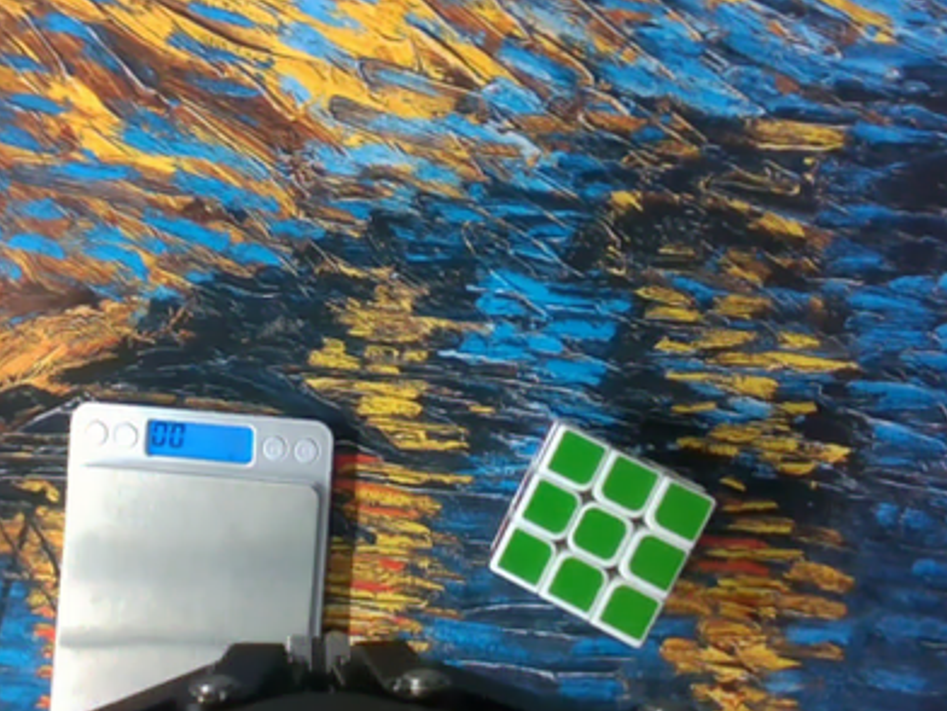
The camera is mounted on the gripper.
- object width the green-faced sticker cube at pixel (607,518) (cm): 6
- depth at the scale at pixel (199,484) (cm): 42
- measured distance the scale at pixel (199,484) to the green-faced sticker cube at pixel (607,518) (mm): 155
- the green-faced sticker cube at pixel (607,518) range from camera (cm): 36
